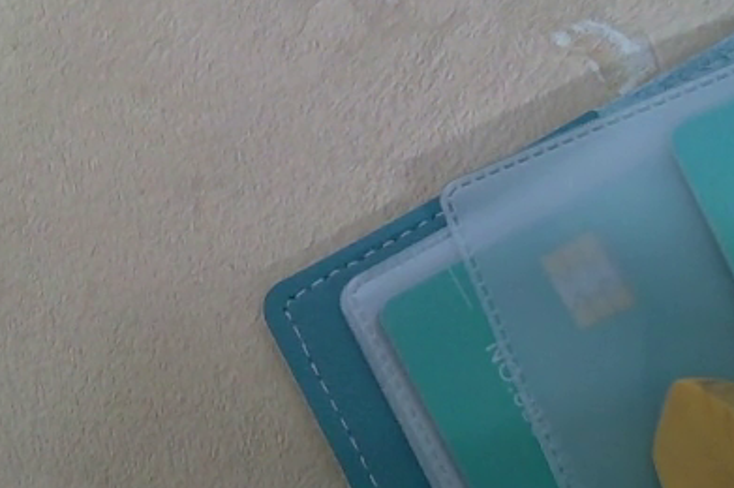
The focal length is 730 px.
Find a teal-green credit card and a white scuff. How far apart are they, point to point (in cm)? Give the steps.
Teal-green credit card: at (436, 331), depth ~ 10.3 cm
White scuff: at (620, 59), depth ~ 11.0 cm
Gap across the image ~ 4.9 cm
Depth gap = 11.0 - 10.3 = 0.7 cm
Total distance = sqrt(gap across the image**2 + depth gap**2) = sqrt(4.9**2 + 0.7**2) = 4.9 cm
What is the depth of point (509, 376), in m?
0.099
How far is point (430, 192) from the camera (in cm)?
11.4
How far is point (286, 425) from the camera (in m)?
0.114
